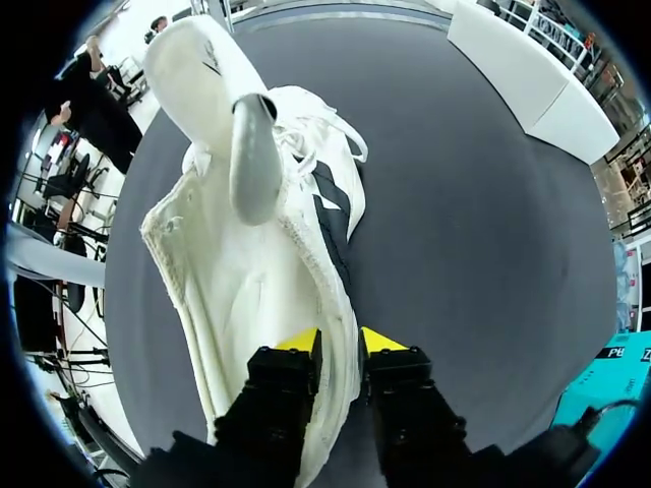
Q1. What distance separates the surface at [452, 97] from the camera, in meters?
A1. 0.217 m

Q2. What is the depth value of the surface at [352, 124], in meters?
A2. 0.203 m

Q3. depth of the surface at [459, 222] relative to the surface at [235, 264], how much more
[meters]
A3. 0.030 m

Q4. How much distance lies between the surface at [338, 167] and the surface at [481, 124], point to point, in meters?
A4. 0.224 m

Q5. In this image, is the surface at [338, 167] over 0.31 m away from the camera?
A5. No

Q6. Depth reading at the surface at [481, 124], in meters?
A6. 0.205 m

